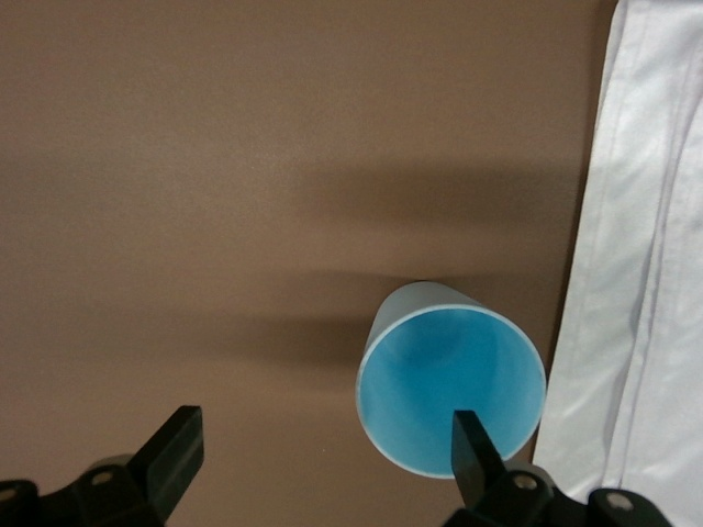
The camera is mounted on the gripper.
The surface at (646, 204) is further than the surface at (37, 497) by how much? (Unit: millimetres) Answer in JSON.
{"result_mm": 131}
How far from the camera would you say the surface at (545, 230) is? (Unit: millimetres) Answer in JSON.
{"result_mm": 239}
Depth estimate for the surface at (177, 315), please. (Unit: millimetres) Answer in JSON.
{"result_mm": 252}
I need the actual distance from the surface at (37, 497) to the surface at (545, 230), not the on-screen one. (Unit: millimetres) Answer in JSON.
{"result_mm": 242}
